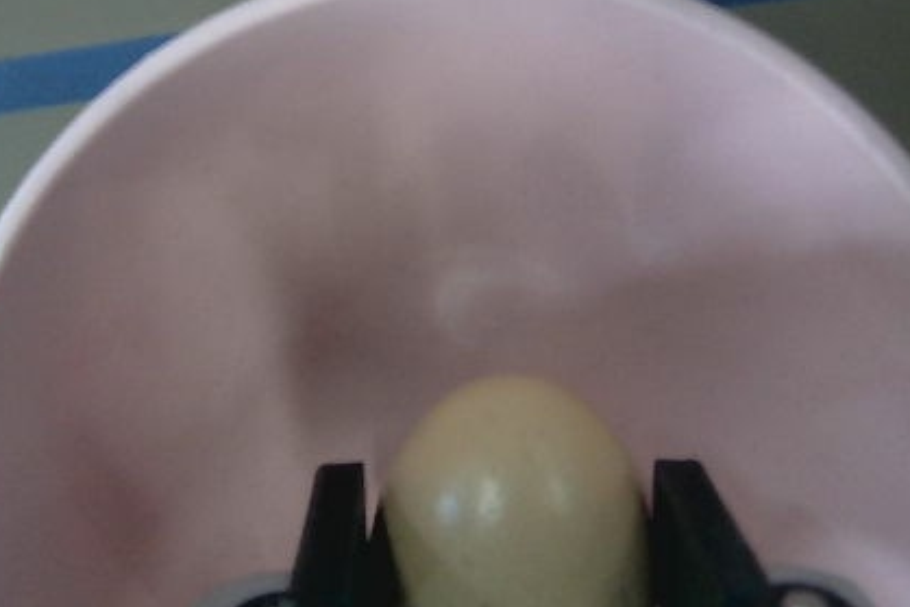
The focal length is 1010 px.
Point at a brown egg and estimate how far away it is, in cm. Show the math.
Pixel: (512, 503)
Endpoints: (388, 527), (645, 527)
Span in pixels = 645 − 388 = 257 px
Actual span ≈ 3.8 cm
Depth = focal length × actual span ÷ span in pixels = 1010 × 3.8 ÷ 257 = 14.9 cm
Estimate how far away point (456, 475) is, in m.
0.147
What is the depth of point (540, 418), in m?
0.151
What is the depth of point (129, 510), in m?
0.156
